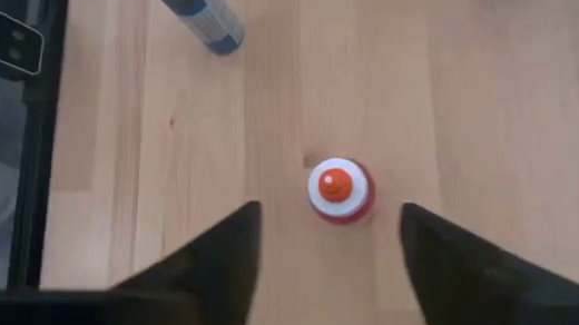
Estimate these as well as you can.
The estimated depth of the spot at [286, 306] from the camera is 0.26 m.
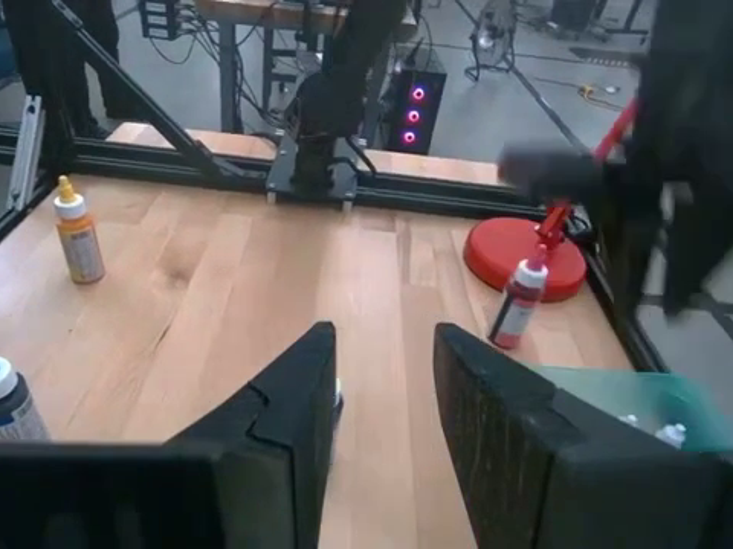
The estimated depth of the spot at [419, 328] from the camera is 0.54 m.
